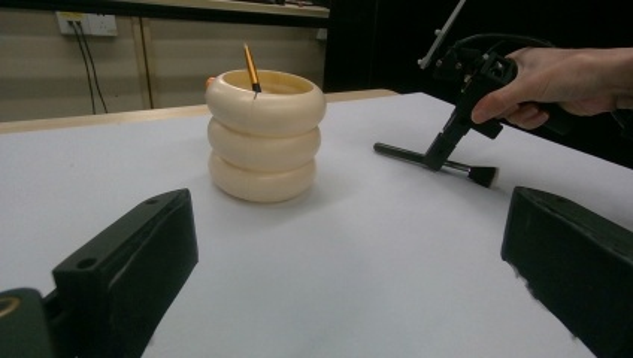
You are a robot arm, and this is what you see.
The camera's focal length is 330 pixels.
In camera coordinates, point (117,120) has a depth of 446 mm.
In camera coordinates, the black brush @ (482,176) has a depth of 374 mm.
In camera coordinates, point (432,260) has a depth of 259 mm.
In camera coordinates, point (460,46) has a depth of 331 mm.
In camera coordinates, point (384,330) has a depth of 198 mm.
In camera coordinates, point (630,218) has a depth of 358 mm.
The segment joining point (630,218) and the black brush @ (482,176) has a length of 164 mm.
